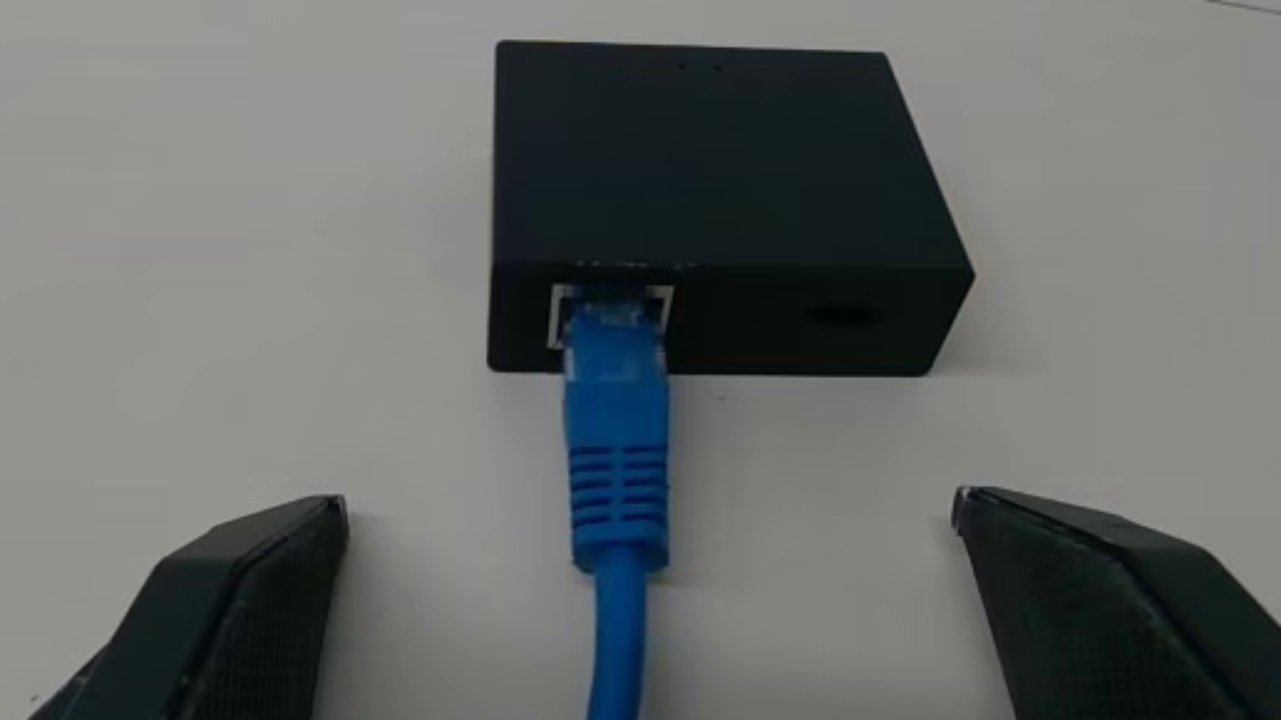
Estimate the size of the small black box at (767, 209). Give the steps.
Real size ≈ 5.1 cm
Edges: (496, 206), (948, 211)
Apparent size = √((948 - 496)² + (211 - 206)²) = 452 px
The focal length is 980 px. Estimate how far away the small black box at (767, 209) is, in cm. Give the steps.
Depth = focal length · real size / apparent size = 980 · 5.1 / 452 = 11.1 cm
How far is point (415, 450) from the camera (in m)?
0.11
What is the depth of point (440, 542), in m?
0.10
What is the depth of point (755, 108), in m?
0.12
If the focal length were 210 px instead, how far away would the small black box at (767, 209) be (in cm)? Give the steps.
Depth = focal length · real size / apparent size = 210 · 5.1 / 452 = 2.4 cm
